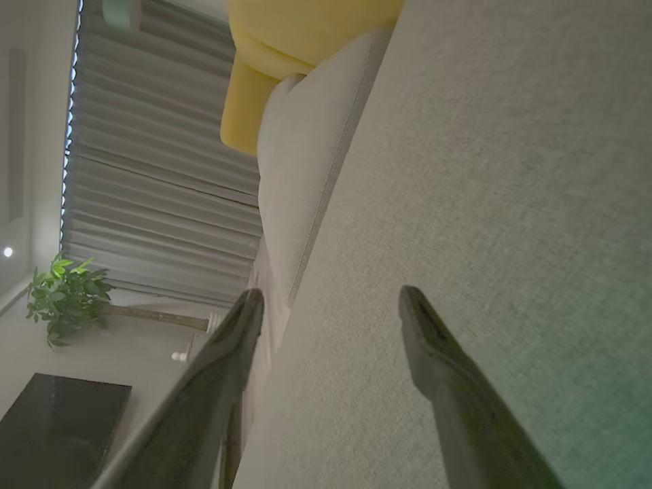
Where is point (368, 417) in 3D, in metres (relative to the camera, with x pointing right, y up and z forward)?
(0.025, -0.101, 0.188)

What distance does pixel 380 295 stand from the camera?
21.1 cm

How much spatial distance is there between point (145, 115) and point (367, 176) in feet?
12.143

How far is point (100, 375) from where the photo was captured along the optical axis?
8.858ft

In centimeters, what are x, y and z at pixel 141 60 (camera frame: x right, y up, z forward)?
(-168.7, 167.9, 315.6)

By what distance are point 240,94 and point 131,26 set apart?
3.326ft

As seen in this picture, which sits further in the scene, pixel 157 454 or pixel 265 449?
pixel 265 449

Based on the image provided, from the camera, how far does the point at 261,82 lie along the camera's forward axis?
258.3cm

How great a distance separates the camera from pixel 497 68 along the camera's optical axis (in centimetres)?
17.1

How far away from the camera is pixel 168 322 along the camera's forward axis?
3.336m

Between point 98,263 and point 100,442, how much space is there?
2183mm

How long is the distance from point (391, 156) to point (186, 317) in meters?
3.580

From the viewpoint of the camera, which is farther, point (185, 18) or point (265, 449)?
point (185, 18)

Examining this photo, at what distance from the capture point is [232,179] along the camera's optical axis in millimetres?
3661

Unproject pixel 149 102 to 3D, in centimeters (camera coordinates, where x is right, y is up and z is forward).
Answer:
(-168.7, 134.8, 328.1)

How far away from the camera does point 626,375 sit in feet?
0.289

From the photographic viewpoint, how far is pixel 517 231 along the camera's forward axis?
5.25 inches

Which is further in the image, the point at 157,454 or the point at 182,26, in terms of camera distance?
the point at 182,26

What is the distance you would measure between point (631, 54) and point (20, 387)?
3474 millimetres

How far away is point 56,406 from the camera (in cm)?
225.2

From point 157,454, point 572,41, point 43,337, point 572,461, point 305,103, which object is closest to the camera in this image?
point 157,454

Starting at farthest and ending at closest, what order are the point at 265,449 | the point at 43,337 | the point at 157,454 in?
the point at 43,337, the point at 265,449, the point at 157,454

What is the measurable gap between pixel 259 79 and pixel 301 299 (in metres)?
2.580
